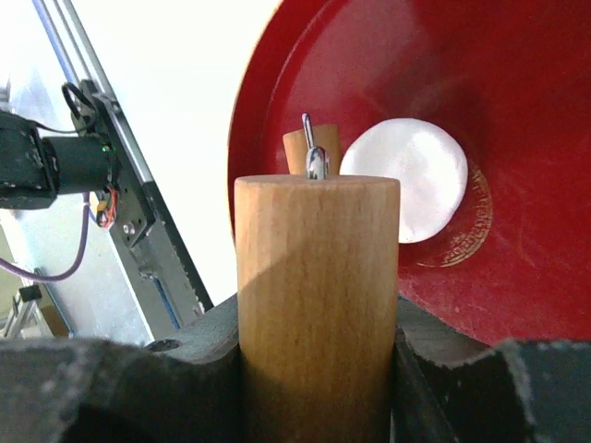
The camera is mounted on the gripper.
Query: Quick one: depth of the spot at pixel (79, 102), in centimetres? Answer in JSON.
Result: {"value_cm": 48.4}
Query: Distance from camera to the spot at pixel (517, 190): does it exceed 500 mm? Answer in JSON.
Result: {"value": false}
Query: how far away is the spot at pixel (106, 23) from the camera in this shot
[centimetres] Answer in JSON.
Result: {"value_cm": 43.8}
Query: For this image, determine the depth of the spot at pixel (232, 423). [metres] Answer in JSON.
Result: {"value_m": 0.069}
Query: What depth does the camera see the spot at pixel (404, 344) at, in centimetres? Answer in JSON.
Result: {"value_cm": 7.7}
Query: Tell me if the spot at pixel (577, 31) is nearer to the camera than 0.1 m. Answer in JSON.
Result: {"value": false}
